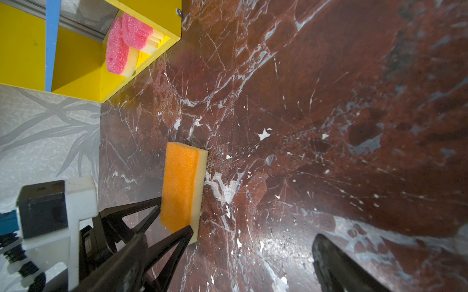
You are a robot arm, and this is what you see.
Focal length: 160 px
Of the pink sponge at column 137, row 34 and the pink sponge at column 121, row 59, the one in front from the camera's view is the pink sponge at column 137, row 34.
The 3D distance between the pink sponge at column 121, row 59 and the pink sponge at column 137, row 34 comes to 4.1 inches.
